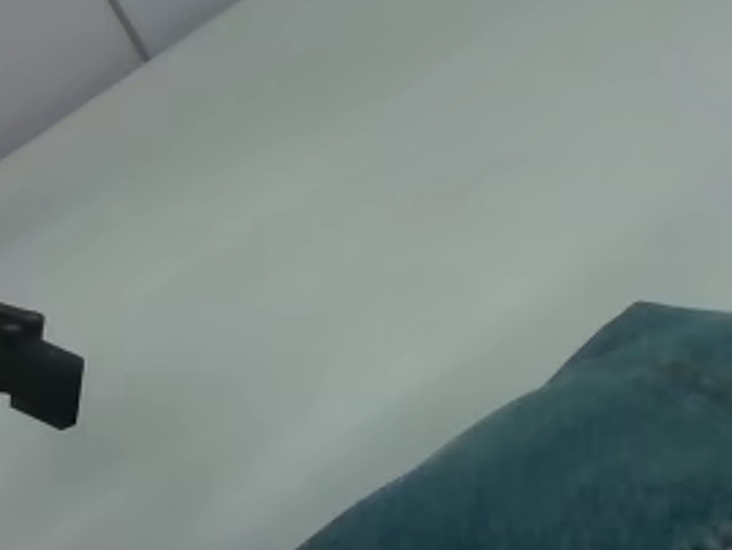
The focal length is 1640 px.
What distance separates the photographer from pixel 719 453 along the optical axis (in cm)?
43.3

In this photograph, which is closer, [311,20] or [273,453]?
[273,453]

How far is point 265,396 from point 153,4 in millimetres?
383

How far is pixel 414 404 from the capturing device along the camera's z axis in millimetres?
523

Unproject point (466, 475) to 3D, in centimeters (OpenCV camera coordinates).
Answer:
(2.8, 5.7, 46.3)

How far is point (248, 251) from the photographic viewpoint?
66.6 centimetres

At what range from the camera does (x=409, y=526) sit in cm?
46.5

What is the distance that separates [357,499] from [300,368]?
8.8cm

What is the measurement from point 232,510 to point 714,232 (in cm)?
17.7

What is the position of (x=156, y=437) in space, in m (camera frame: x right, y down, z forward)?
(-0.074, 0.057, 0.580)

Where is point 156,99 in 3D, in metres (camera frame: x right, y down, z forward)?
(-0.107, -0.089, 0.848)

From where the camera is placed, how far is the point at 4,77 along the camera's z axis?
87.2cm

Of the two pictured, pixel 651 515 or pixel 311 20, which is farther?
pixel 311 20

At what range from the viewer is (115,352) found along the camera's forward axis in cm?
64.6

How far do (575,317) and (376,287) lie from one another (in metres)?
0.10

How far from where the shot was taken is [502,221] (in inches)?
23.23

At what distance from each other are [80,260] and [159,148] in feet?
0.28

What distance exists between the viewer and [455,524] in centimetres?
45.5

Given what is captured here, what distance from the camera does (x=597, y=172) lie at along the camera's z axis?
0.59 meters

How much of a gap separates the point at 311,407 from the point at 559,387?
10.0 centimetres

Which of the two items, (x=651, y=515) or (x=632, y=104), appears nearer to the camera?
(x=651, y=515)
